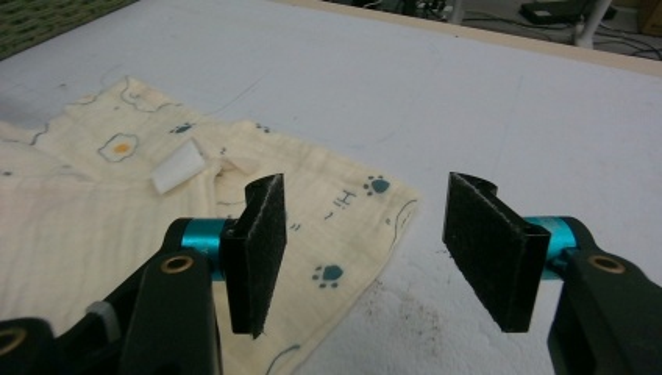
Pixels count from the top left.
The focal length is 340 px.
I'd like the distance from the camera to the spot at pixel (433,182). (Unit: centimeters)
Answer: 21.5
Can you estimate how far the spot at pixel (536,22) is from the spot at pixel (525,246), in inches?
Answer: 85.7
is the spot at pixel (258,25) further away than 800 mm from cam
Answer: Nope
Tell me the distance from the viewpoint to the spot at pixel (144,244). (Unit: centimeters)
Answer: 19.1
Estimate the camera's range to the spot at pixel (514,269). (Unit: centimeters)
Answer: 6.9
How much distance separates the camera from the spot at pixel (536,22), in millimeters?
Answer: 1768
